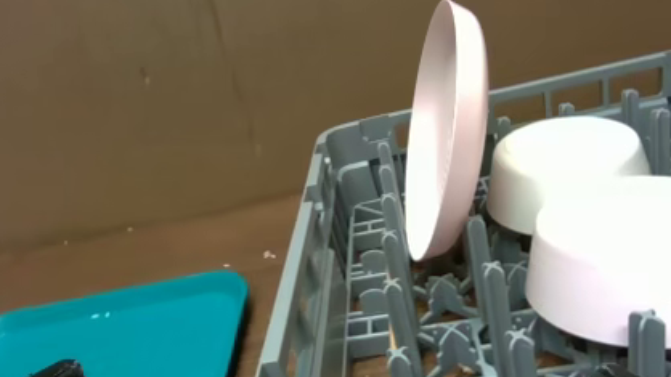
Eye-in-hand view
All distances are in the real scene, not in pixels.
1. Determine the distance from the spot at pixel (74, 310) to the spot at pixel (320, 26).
About 37.9 cm
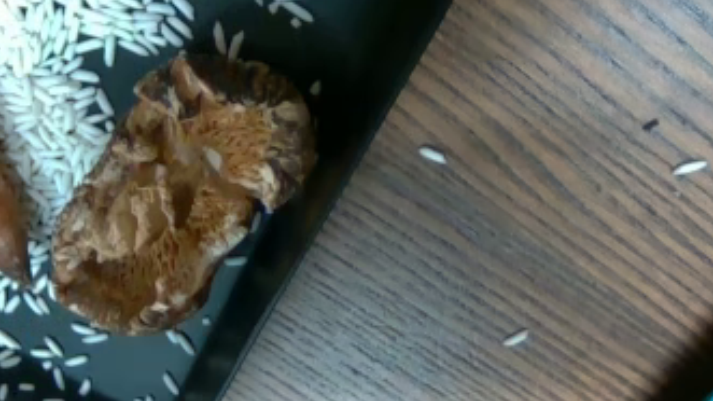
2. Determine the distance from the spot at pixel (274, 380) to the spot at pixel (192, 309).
About 4.4 cm
